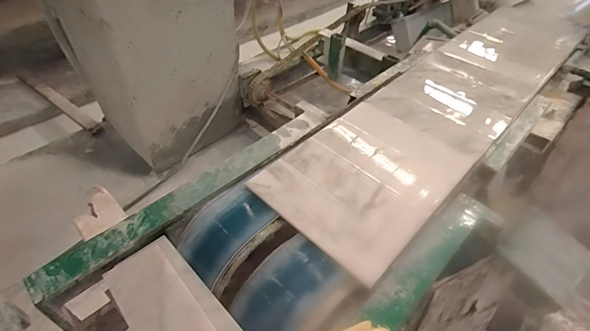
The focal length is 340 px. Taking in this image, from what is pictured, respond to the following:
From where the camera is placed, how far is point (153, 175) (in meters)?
1.663

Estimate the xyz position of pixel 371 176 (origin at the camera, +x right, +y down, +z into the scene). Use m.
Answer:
(0.157, 0.023, 0.703)

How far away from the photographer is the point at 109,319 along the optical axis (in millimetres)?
702

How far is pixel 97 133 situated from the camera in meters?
1.792

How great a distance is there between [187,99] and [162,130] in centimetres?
17.7

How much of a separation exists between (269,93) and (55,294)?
132.6cm

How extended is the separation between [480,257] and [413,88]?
45.1cm

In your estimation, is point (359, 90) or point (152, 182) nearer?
point (359, 90)

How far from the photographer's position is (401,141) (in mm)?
790

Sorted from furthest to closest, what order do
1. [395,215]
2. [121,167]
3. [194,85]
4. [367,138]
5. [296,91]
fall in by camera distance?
[296,91]
[121,167]
[194,85]
[367,138]
[395,215]

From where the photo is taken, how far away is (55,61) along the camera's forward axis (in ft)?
7.330

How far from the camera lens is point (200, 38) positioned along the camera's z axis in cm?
141.3

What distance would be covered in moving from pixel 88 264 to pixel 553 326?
4.704 ft

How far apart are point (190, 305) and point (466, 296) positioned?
0.605 meters

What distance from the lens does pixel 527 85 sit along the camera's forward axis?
0.893 meters

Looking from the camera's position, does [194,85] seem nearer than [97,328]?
No

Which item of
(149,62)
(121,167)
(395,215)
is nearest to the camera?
(395,215)

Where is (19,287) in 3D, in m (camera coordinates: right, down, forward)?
(-0.973, 0.433, 1.203)

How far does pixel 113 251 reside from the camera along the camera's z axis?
60.7 cm

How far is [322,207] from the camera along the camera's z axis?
2.115 feet

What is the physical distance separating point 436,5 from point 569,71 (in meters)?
0.579

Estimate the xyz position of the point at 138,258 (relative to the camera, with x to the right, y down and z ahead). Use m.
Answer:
(-0.286, 0.170, 0.621)
